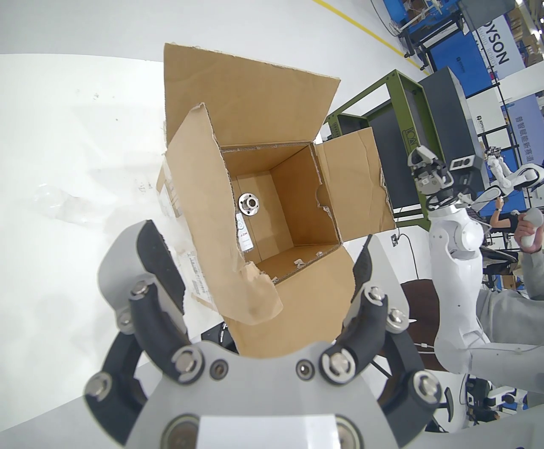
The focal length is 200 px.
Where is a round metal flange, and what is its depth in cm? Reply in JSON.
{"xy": [248, 203], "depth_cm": 49.5}
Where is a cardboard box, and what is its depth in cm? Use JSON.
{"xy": [324, 195], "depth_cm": 44.5}
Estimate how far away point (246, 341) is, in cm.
27.7
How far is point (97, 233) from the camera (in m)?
0.34
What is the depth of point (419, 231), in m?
2.57
